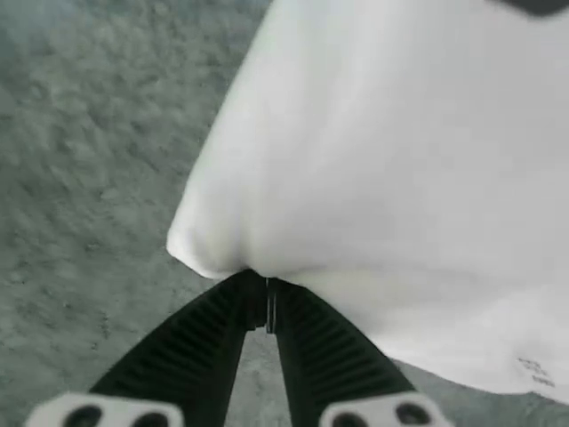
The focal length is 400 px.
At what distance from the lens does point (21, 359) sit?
6.36 inches

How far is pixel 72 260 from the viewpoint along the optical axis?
0.128 m

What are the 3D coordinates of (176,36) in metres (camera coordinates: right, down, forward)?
(-0.023, -0.037, 0.088)

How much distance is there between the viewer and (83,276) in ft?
0.436

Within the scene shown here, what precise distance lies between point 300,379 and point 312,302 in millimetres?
28

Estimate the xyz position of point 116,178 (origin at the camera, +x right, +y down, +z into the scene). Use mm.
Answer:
(-45, -9, 109)

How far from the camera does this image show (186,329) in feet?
0.324

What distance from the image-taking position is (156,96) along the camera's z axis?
0.096 metres

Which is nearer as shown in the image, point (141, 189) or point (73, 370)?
point (141, 189)

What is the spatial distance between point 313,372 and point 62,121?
0.274ft

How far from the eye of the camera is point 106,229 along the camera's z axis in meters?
0.120

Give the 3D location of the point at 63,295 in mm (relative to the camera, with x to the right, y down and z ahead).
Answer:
(-75, 29, 139)

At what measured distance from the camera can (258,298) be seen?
0.120m

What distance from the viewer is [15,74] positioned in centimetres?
9.1

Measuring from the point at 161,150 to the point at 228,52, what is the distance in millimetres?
31

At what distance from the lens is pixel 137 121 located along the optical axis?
99 mm

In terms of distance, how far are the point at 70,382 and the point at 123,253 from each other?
0.086 m

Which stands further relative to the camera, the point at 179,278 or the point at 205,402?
the point at 179,278

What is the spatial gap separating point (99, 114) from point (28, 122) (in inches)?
0.70

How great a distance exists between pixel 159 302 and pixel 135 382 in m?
0.064

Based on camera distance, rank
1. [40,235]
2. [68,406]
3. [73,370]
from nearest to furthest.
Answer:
1. [68,406]
2. [40,235]
3. [73,370]

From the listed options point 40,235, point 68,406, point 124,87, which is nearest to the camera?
point 68,406
